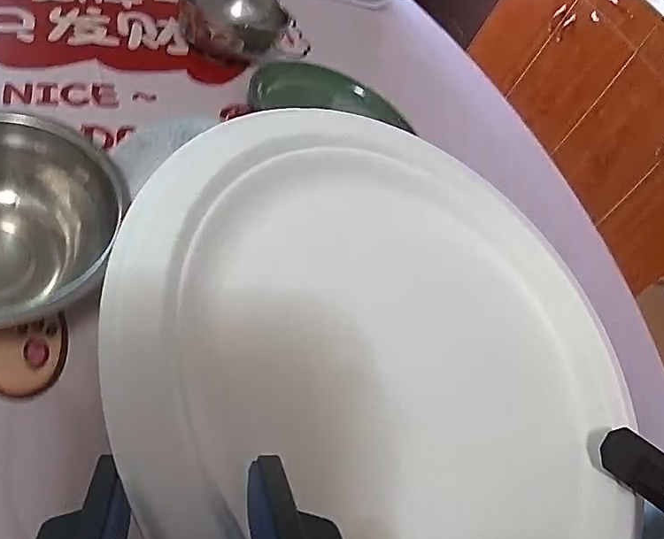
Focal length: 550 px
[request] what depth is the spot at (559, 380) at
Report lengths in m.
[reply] 0.227 m.
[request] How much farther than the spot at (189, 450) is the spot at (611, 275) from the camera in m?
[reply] 0.530 m.
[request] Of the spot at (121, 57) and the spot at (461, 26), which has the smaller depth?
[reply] The spot at (121, 57).
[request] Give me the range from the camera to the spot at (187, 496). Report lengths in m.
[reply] 0.108 m.
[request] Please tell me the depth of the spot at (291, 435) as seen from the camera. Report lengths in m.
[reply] 0.152 m.
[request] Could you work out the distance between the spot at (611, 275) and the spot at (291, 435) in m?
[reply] 0.624 m.
